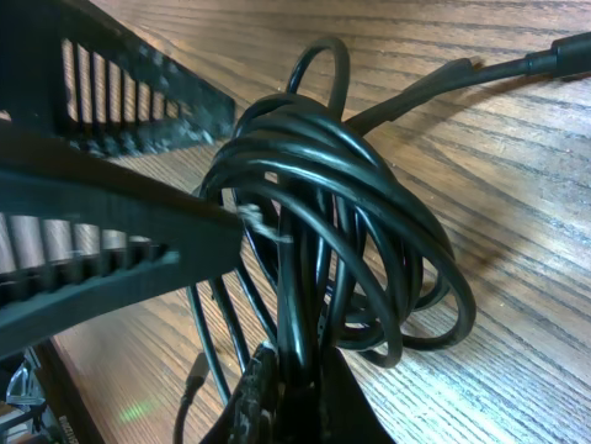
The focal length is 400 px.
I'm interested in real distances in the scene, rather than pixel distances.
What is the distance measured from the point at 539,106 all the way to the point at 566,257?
0.166 ft

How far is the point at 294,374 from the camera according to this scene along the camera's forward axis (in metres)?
0.083

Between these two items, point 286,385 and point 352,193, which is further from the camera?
point 352,193

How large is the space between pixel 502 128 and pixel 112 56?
0.435 ft

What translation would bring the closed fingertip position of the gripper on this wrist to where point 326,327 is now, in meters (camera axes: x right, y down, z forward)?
(0.004, -0.009, 0.002)

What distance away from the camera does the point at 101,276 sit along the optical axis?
8.7cm

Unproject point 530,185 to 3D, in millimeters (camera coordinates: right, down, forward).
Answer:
(80, -12, 132)

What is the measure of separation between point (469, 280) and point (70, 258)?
13.0cm

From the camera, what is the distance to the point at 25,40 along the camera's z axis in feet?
0.399

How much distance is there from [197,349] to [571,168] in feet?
0.779

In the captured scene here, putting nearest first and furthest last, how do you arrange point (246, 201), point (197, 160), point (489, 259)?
point (246, 201) < point (489, 259) < point (197, 160)

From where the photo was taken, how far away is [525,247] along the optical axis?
0.134m

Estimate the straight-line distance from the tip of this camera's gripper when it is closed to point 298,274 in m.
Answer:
0.022

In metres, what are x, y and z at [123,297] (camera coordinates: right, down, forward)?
(-0.037, 0.017, 0.089)

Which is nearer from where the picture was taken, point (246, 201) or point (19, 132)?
point (19, 132)

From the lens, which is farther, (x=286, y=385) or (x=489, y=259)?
(x=489, y=259)

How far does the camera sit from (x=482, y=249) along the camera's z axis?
14.4 cm

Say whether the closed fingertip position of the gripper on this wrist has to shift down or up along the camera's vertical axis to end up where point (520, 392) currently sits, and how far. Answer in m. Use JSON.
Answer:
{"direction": "down", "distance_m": 0.026}

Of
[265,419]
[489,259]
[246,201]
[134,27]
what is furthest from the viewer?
[134,27]

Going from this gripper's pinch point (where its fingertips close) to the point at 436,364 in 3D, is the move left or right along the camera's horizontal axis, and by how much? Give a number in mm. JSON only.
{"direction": "right", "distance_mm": 53}

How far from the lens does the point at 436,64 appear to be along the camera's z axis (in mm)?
152

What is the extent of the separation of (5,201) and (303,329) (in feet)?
0.196

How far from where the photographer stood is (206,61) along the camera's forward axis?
0.249m

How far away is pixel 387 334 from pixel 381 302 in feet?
0.040

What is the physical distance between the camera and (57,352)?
0.459 meters

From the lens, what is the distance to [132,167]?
0.319 meters

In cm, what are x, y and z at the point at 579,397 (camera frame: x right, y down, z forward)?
(9.3, 5.7, 12.5)
